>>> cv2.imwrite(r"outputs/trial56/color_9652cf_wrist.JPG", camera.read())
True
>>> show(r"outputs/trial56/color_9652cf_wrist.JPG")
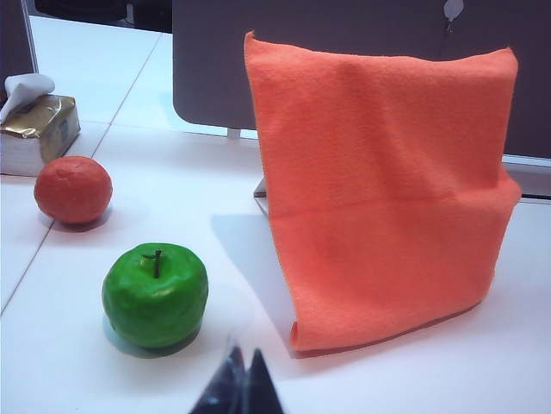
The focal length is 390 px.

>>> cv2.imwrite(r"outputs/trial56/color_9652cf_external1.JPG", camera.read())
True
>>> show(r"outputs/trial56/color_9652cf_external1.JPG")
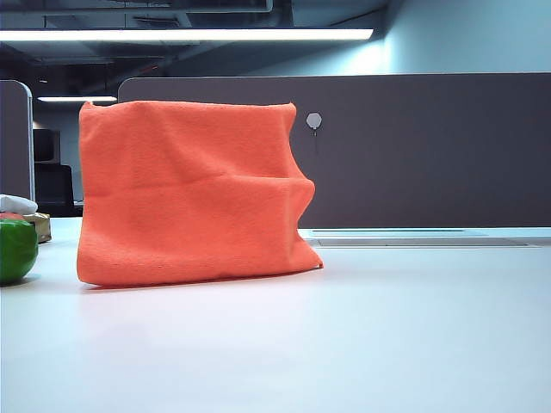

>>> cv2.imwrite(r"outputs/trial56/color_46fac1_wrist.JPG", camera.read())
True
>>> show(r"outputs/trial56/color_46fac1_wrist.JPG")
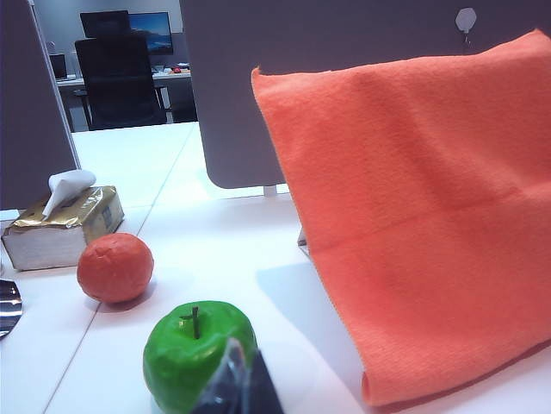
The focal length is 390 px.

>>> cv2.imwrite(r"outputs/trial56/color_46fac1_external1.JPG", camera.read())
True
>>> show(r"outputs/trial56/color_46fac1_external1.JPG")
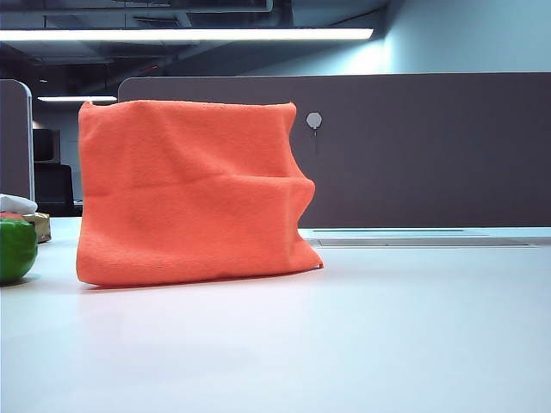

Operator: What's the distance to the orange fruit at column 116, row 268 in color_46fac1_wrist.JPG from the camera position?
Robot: About 38.5 centimeters.
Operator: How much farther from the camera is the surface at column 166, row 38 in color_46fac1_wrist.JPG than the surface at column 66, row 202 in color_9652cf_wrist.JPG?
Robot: 317.7 centimeters.
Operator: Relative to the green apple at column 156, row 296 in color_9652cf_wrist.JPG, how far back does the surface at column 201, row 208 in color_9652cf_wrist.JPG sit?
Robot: About 20.9 centimeters.
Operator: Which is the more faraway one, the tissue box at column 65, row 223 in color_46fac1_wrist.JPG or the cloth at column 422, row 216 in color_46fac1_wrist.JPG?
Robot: The tissue box.
